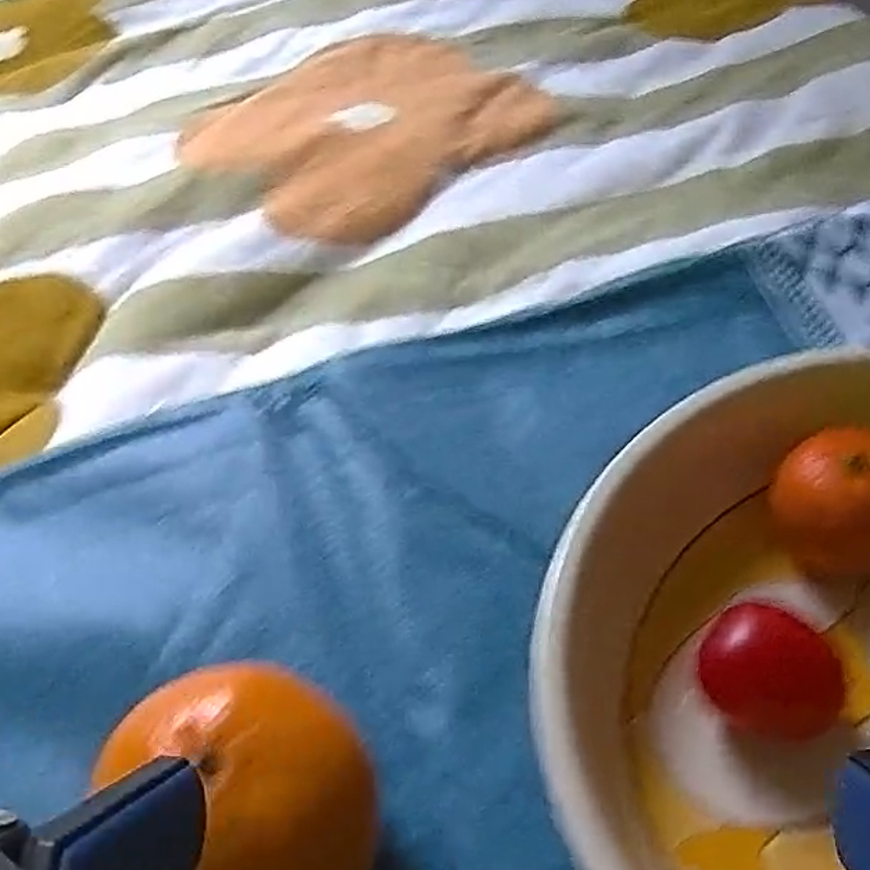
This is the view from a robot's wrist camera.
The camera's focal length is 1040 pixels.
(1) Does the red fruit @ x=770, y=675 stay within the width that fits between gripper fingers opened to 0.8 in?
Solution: Nope
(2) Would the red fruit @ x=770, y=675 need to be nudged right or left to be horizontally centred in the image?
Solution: Left
